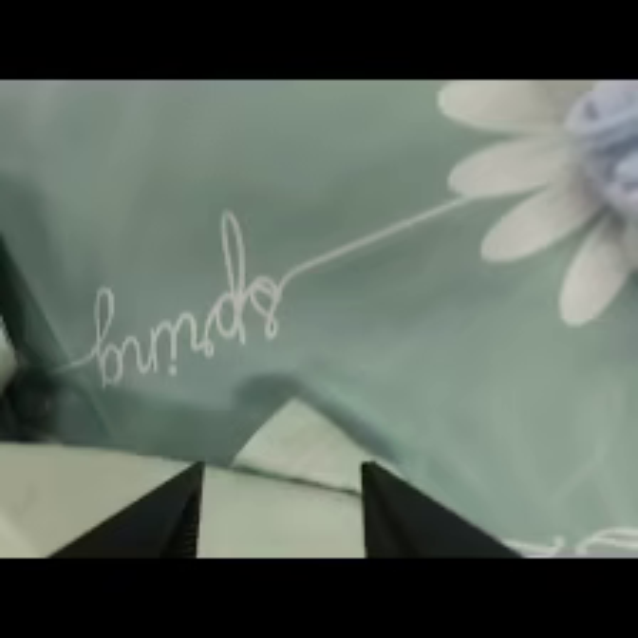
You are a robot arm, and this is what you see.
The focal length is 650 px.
Now determine: the spot at (613, 328) or the spot at (397, 348), which is farther from the camera?
The spot at (397, 348).

I'd like the distance from the camera to the spot at (542, 502).
19.1 cm.

Quick check: how far is the spot at (289, 377) from the spot at (328, 266)?
4.2 cm.

Q: distance between the spot at (49, 365) and the spot at (613, 328)?
20.9 cm.

Please compare the spot at (289, 377) and the spot at (49, 365) and say which is nearer to the camera.
The spot at (289, 377).

Is the gap between the camera and the spot at (425, 234) smaller than 14 cm? Yes or no?
No.

